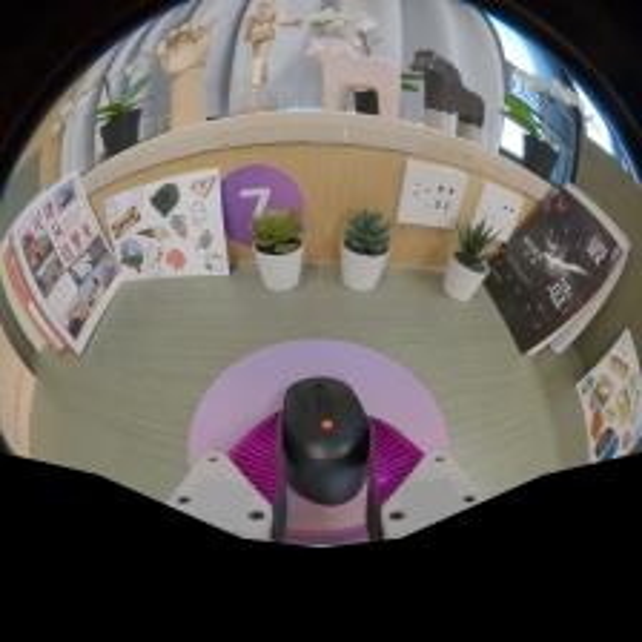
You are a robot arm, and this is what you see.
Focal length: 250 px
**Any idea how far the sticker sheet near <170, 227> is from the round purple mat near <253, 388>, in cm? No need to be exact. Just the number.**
25

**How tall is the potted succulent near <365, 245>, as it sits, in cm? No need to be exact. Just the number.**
9

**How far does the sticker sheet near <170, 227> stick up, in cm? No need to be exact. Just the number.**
14

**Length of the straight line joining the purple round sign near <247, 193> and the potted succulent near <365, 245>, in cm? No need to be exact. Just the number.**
16

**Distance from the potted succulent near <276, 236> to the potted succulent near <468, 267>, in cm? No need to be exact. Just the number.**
26

